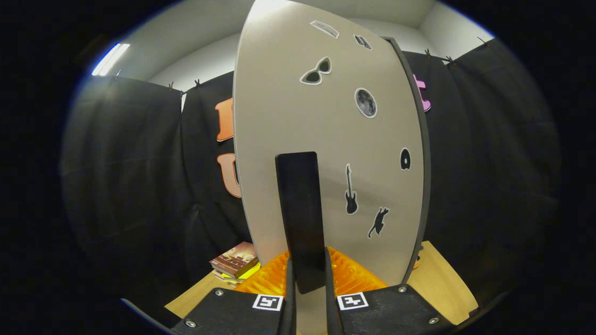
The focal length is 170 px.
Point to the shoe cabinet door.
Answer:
[306, 102]

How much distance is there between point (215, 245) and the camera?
35.29 inches

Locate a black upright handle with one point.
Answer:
(298, 202)

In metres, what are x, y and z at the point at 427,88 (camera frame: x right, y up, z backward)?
(0.742, 0.558, -0.712)

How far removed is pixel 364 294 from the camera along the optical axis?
59 millimetres

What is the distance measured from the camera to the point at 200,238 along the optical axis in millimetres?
852

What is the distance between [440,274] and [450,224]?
0.560 metres

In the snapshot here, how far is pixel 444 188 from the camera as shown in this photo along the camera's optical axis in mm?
722

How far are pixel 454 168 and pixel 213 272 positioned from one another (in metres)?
1.393

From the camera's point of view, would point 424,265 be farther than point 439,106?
No

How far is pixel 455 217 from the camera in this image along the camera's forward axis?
0.688 metres

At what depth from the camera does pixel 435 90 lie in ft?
2.277

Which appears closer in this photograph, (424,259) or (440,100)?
(424,259)

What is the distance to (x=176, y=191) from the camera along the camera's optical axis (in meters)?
0.847

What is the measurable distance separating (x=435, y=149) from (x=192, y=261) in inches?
63.26

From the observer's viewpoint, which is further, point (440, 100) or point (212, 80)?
point (212, 80)

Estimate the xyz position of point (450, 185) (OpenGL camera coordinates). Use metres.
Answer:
(0.871, -0.100, -0.705)

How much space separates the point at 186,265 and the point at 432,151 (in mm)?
1628

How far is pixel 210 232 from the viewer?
0.906 meters
